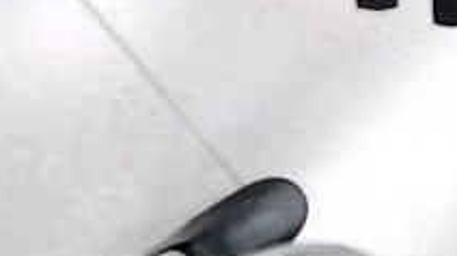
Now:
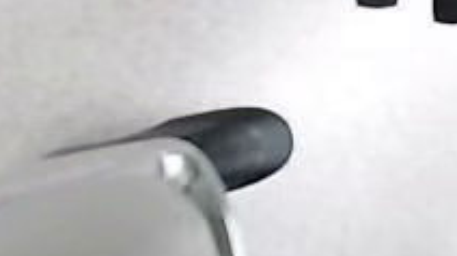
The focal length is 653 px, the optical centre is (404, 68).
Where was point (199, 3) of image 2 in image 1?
[375, 24]
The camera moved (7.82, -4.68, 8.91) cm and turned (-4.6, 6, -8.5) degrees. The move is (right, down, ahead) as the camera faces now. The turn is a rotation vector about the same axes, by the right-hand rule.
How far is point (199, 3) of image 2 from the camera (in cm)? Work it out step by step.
Match in image 1: (375, 24)
Lens distortion: small
Without the rotation = (375, 24) rotated by (4.6, -6, 8.5) degrees = (316, -39)
Parallax in x = 316 - 199 = 117 px
Pixels from centre = 316 - 404 = -88 px
Depth = (focal length * move right - pixels from centre * move ahead) / parallax = (653 * 7.82 - (-88) * 8.91) / 117 = (5106.46 - (-784.08)) / 117 = 5890.54 / 117 = 50.3 cm
